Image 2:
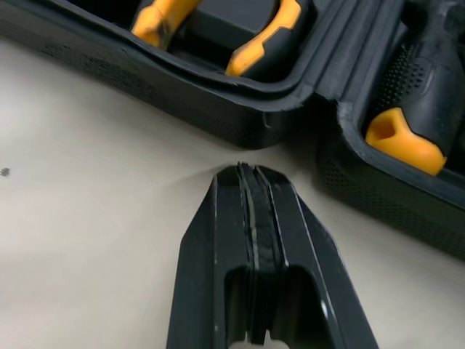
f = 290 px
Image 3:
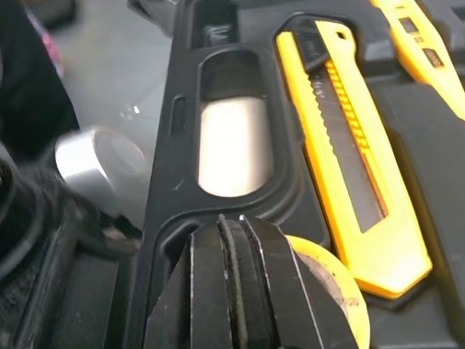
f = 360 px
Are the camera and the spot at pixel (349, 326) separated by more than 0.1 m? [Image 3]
no
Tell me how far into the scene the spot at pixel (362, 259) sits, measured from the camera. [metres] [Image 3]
0.101
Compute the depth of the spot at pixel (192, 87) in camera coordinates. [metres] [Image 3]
0.161
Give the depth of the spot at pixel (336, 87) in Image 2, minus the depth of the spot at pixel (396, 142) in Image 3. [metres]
-0.037
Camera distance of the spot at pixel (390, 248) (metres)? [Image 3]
0.102
